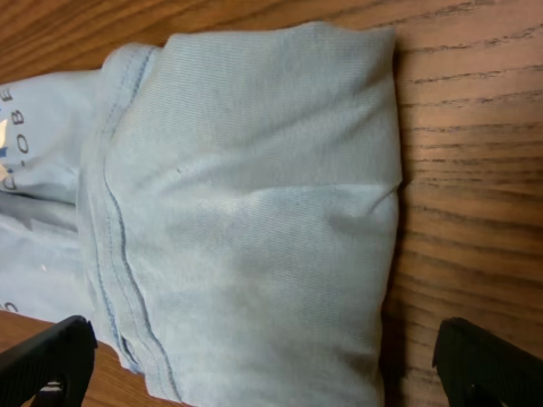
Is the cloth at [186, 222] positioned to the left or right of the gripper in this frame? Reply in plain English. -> From what I can see, left.
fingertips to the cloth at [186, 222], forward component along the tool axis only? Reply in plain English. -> Something like 61 mm.
